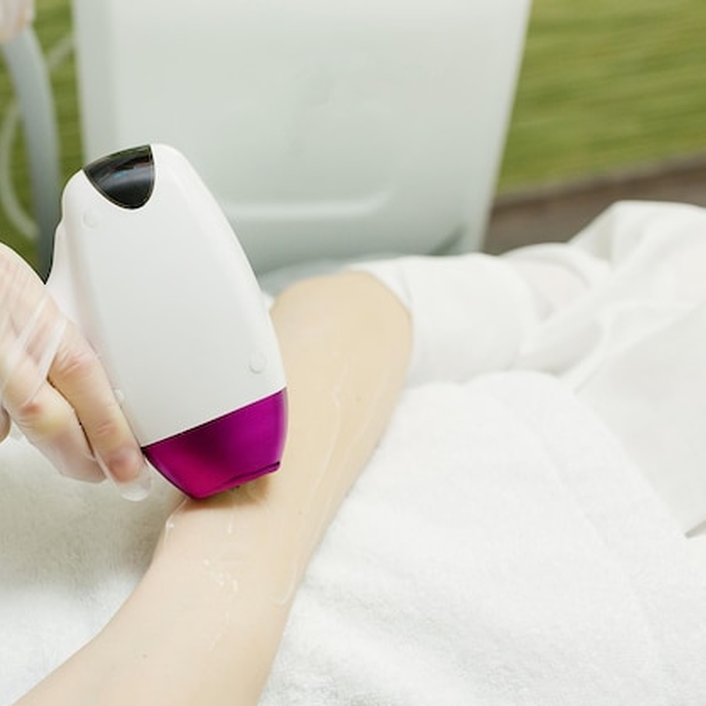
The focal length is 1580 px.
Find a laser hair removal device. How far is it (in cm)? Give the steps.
Position in the image: (173, 317)
Edges: (105, 158), (241, 483)
Size in pixels = sqrt((241 - 105)^2 + (483 - 158)^2) = 352 px
True size ≈ 14.5 cm
Distance from the camera = focal length * true size / size in pixels = 1580 * 14.5 / 352 = 65.1 cm
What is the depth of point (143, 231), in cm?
64.3
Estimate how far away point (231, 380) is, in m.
0.652
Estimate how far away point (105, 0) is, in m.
0.859
